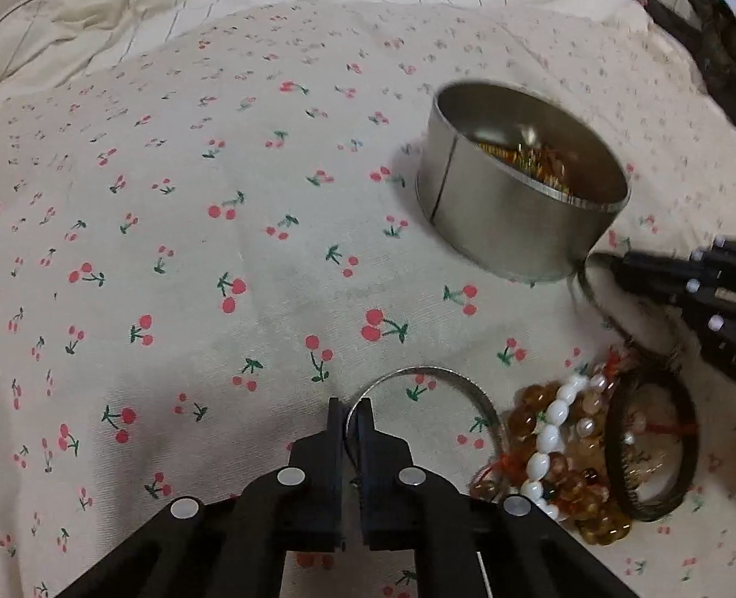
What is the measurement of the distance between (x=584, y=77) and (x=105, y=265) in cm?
45.4

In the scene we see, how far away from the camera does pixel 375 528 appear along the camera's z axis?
0.202 feet

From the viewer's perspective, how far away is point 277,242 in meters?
0.14

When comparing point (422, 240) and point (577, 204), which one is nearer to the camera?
point (577, 204)

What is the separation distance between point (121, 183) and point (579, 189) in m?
0.25

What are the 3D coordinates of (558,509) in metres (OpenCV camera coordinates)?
(0.075, 0.077, 0.097)

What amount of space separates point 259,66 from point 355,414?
0.26 meters

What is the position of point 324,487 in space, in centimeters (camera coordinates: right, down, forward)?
(-1.0, 4.6, 7.4)

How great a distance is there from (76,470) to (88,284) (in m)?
0.09

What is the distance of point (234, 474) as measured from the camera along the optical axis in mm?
110

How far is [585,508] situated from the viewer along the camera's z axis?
92 millimetres

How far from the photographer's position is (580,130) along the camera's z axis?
138mm

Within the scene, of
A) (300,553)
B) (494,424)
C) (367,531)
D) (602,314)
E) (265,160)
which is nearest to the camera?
(367,531)

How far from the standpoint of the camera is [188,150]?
0.538 feet

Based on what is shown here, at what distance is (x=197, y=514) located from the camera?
0.187ft

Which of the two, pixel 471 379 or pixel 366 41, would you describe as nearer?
pixel 471 379

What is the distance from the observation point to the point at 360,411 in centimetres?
10.8

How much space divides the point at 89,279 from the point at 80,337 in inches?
1.22

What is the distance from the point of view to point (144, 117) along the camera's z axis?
0.18 metres

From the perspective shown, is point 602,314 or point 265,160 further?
point 265,160

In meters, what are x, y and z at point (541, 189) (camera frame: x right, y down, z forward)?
(0.061, -0.039, 0.104)

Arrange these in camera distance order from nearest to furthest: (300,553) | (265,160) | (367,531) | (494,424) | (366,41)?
1. (367,531)
2. (300,553)
3. (494,424)
4. (265,160)
5. (366,41)

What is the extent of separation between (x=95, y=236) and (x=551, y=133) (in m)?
0.25
